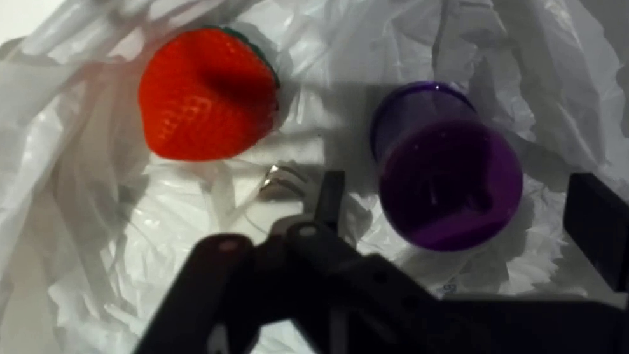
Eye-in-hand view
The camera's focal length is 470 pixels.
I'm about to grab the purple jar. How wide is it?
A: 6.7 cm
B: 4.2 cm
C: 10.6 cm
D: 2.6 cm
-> B
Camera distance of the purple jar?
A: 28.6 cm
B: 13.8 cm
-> B
